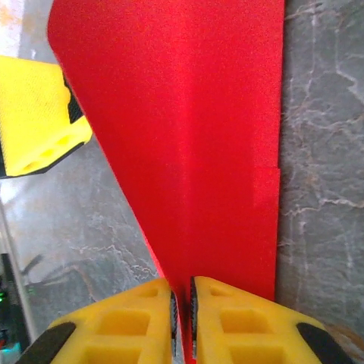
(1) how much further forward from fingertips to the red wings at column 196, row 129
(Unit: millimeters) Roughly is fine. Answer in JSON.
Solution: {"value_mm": 29}
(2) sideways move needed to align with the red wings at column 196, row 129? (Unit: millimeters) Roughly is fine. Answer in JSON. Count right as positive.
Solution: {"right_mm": 4}
